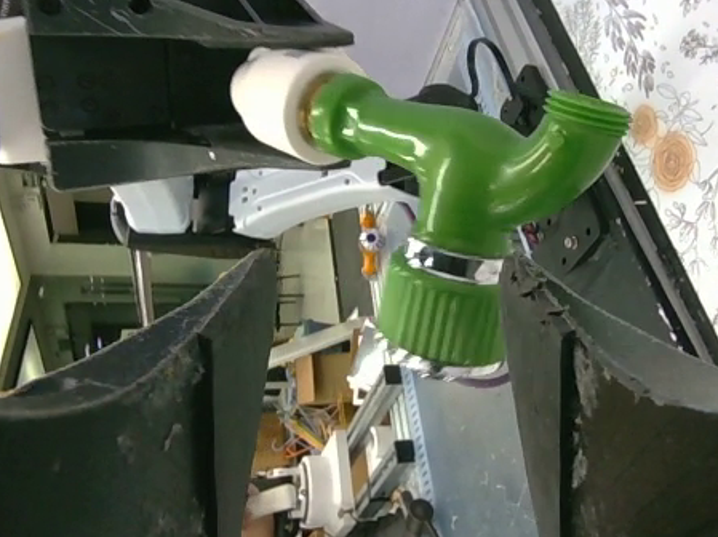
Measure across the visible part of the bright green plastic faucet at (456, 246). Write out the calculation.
Real span ≈ 6.6 cm
Edges: (447, 365), (468, 110)
Span in the image = sqrt((468 - 447)^2 + (365 - 110)^2) = 256 px
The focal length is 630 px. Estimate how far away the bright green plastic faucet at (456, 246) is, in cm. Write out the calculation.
Distance = focal length * real span / span in the image = 630 * 6.6 / 256 = 16.2 cm
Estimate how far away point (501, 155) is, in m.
0.153
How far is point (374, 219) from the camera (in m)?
1.061
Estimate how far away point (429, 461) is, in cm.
77.2
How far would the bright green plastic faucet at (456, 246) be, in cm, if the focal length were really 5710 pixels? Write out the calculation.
Distance = focal length * real span / span in the image = 5710 * 6.6 / 256 = 147.2 cm
